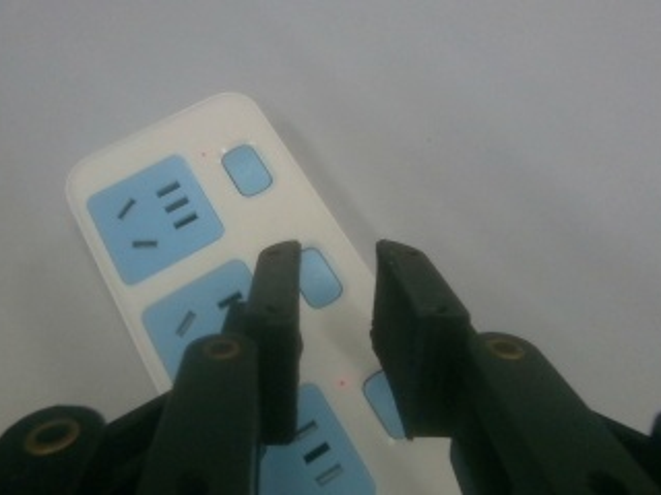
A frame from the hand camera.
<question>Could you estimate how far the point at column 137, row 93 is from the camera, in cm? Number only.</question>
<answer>18.4</answer>
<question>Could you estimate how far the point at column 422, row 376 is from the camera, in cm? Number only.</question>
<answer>7.7</answer>
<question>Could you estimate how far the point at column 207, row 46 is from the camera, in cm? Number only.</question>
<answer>19.4</answer>
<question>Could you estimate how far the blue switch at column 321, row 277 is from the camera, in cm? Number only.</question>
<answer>13.6</answer>
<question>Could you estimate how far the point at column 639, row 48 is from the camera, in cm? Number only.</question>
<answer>21.0</answer>
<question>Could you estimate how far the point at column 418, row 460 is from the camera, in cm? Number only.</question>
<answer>12.2</answer>
